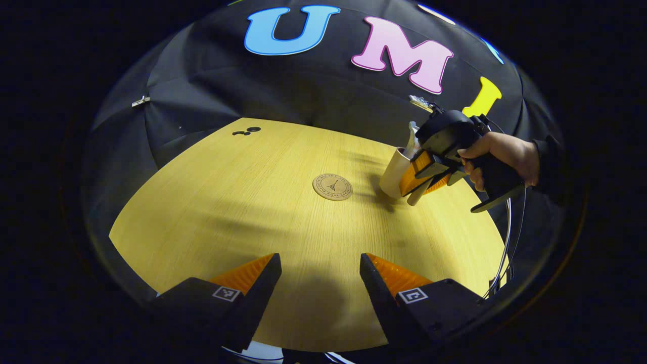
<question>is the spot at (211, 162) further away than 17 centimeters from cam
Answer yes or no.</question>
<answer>Yes.</answer>
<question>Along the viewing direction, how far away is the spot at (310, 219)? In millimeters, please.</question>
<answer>~278 millimeters.</answer>
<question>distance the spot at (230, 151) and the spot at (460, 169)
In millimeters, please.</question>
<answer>~538 millimeters.</answer>
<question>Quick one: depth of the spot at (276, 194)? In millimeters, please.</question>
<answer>~308 millimeters.</answer>
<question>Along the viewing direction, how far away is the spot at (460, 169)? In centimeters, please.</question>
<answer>~20.6 centimeters.</answer>
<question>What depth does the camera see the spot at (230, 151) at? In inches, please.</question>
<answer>~15.4 inches.</answer>
